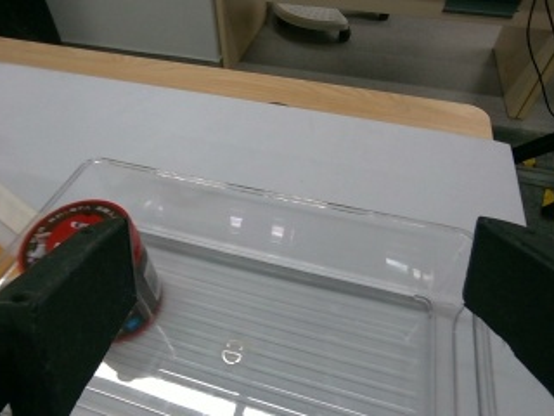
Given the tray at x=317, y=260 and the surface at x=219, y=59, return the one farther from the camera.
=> the surface at x=219, y=59
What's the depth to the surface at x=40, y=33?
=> 1.302 metres
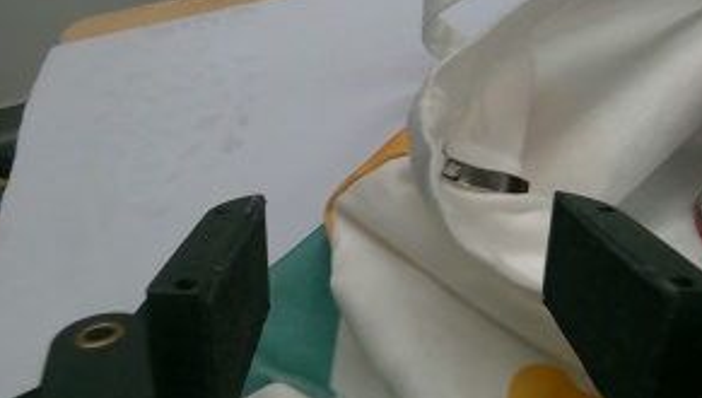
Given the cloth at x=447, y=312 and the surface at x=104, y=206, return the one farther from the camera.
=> the surface at x=104, y=206
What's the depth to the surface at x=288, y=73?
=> 0.329 metres
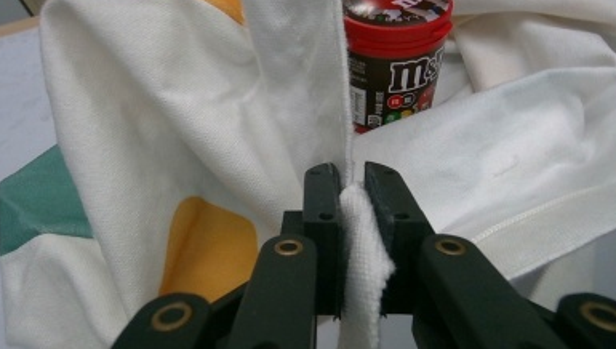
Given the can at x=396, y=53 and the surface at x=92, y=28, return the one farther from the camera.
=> the can at x=396, y=53
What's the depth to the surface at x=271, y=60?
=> 0.127 metres
